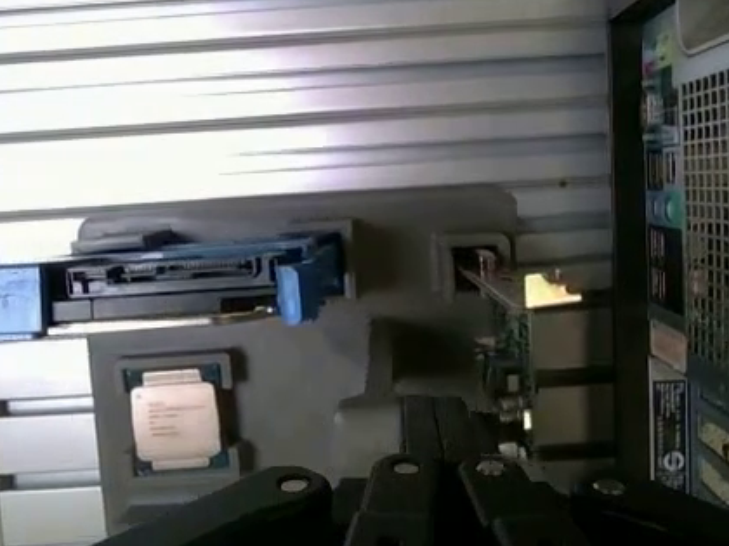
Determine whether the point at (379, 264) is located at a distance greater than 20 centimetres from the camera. yes
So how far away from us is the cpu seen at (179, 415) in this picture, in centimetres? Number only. 33.0
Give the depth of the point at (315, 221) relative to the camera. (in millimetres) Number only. 329
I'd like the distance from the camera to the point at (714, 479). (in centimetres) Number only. 30.5
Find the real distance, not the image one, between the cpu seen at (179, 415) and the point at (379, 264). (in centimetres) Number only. 11.9
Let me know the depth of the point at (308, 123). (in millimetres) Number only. 332
